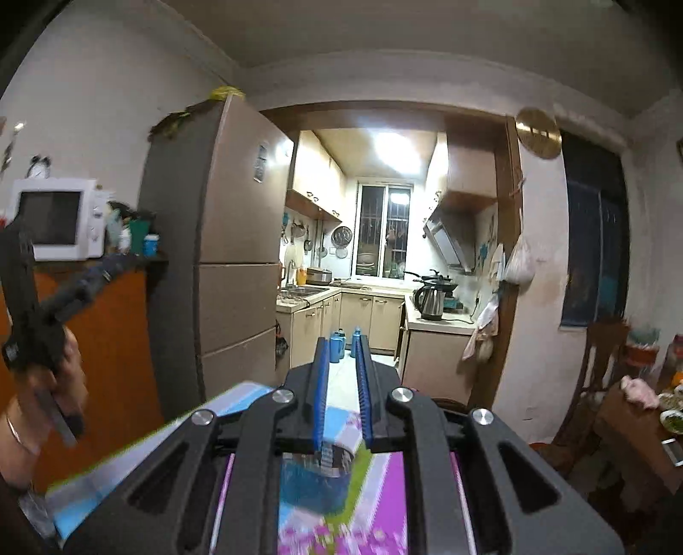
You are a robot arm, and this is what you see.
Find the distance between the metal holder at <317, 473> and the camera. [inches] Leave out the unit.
12

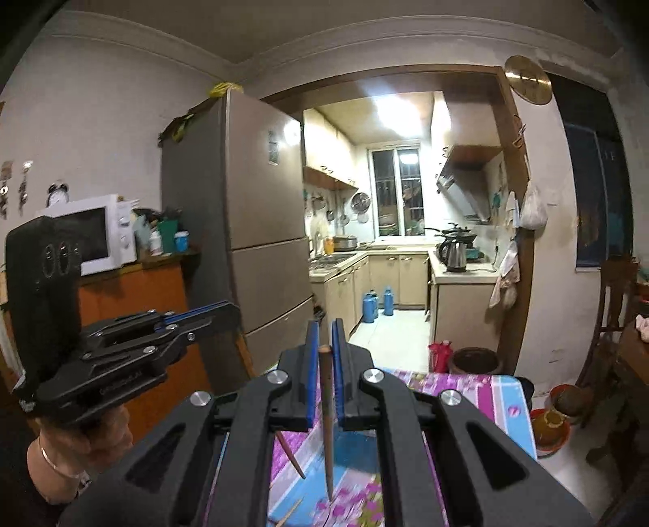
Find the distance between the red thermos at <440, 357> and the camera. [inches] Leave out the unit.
60

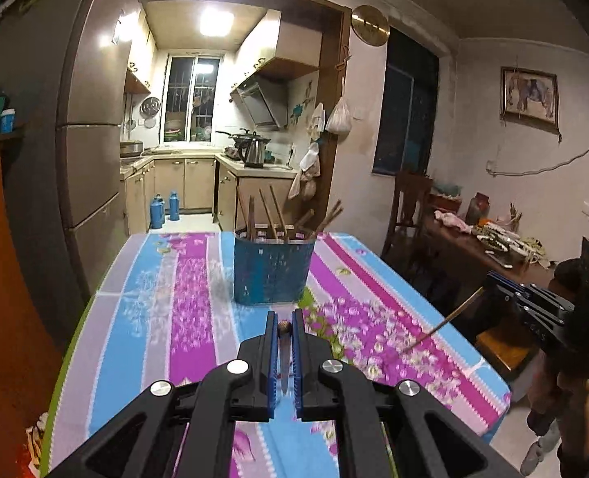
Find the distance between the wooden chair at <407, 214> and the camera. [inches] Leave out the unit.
81

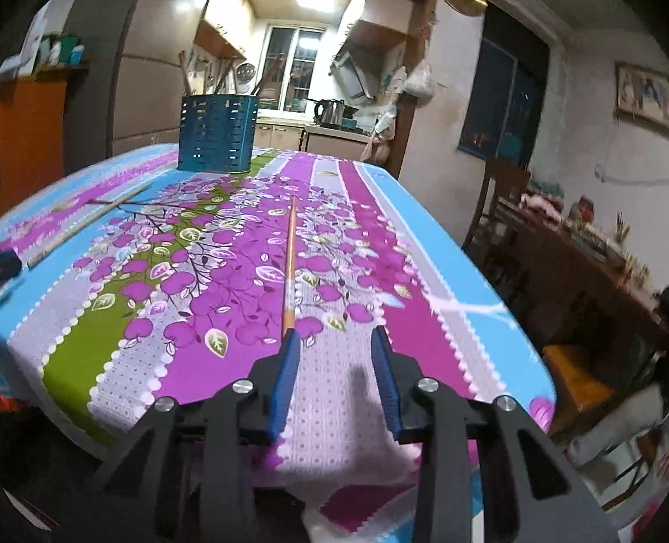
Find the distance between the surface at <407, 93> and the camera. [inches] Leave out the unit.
50

